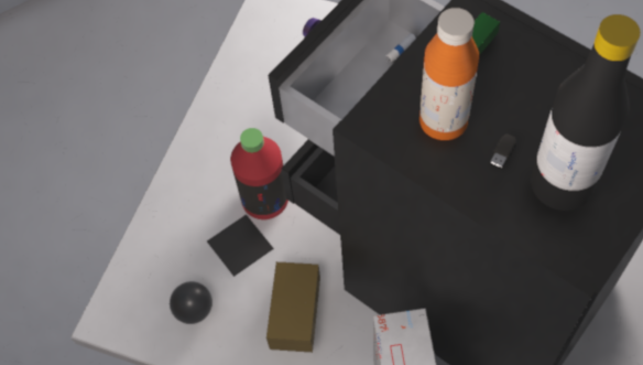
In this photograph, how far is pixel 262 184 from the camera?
123.3cm

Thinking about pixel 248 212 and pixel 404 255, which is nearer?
pixel 404 255

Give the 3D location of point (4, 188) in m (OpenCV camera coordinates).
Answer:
(-0.822, 0.014, 2.403)

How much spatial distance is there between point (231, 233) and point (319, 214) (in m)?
0.193

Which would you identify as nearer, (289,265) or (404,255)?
(404,255)

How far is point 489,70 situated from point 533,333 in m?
0.278

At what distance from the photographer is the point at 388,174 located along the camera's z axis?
0.892m

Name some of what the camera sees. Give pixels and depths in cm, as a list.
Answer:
- ball [191,302]: 120.9 cm
- bottle [449,76]: 79.4 cm
- block [293,307]: 120.6 cm

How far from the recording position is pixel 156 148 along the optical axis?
96.03 inches

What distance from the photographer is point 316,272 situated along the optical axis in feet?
4.029

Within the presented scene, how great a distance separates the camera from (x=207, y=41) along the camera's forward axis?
2.603 metres

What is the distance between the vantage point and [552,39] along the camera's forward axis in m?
0.939

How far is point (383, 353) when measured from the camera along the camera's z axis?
3.433ft

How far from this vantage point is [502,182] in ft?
2.826

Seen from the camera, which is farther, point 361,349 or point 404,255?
point 361,349

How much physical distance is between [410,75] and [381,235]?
0.641ft

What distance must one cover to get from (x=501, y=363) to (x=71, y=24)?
76.99 inches

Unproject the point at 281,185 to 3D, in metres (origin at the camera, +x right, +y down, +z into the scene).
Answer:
(-0.056, 0.005, 1.270)
